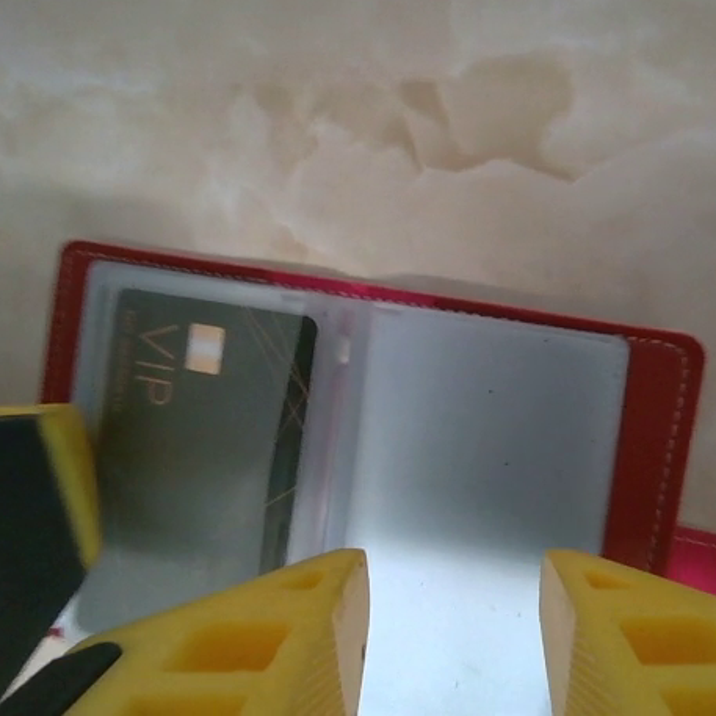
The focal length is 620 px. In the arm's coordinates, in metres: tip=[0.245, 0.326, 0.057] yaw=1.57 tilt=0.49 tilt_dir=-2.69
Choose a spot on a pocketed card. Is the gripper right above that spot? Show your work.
Pocketed card: pixel (209, 378)
Where the gripper would land: (500, 502)
Offset right in the picture ≈ -0.066 m
Offset up in the picture ≈ 0.028 m
Picture right, in the arm's axes = (cos(yaw), sin(yaw)) = (cos(1.57), sin(1.57)) = (0.001, 1.000)
Picture up, in the arm's axes = (-sin(yaw), cos(yaw)) = (-1.000, 0.001)
Move = offset right × picture right + offset up × picture up = -0.066 × (0.001, 1.000) + 0.028 × (-1.000, 0.001) = (-0.028, -0.066) m
New position = tip + move = (0.245, 0.326) + (-0.028, -0.066) = (0.217, 0.260) m
Length of the move = √((-0.028)² + (-0.066)²) = 0.072 m
Lined up (within 0.02 m)? 0.072 ≥ 0.02, so no
